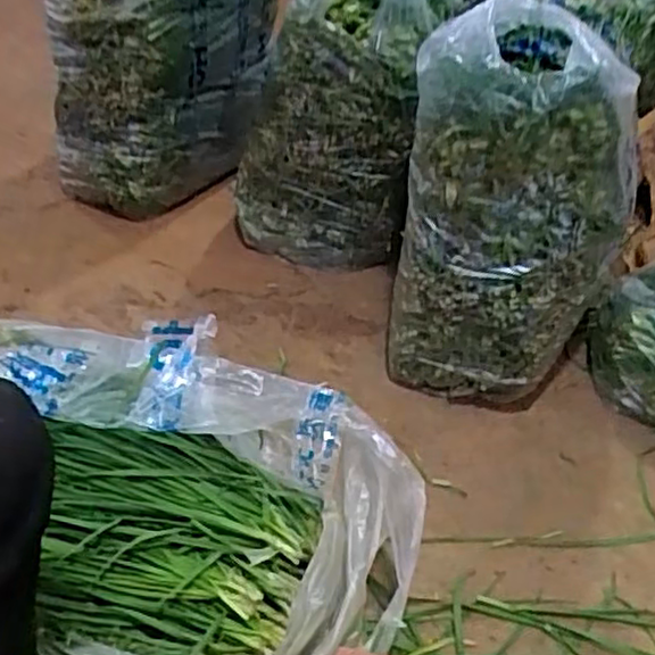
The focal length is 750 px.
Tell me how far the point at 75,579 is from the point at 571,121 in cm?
85.6

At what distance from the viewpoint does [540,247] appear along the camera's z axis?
1.12 metres

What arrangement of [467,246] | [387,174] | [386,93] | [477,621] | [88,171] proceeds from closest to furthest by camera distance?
[477,621]
[467,246]
[386,93]
[387,174]
[88,171]

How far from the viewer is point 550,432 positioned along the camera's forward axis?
126.5 centimetres

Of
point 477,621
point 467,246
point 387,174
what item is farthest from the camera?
point 387,174

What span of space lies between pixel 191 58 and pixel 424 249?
712mm

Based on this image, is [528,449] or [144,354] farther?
[528,449]

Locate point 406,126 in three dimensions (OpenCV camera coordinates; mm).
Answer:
(147, -372, 1390)

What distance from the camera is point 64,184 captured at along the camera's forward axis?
1.79 meters

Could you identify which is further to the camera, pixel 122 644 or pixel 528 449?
pixel 528 449

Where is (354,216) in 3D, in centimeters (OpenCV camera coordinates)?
(5.6, -23.2, 156.9)

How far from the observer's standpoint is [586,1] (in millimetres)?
1315

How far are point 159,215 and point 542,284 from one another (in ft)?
3.20

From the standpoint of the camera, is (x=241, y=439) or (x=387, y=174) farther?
(x=387, y=174)

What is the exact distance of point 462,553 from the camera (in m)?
1.08

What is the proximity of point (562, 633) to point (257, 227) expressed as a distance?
1.04m

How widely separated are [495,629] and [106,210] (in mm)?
1270

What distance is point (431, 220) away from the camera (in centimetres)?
115.1

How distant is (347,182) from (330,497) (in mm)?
816

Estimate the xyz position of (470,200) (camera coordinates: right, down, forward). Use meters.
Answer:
(0.214, -0.190, 1.124)

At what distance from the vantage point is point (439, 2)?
4.697 ft

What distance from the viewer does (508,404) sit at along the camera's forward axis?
4.296 feet

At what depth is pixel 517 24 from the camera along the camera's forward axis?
44.69 inches
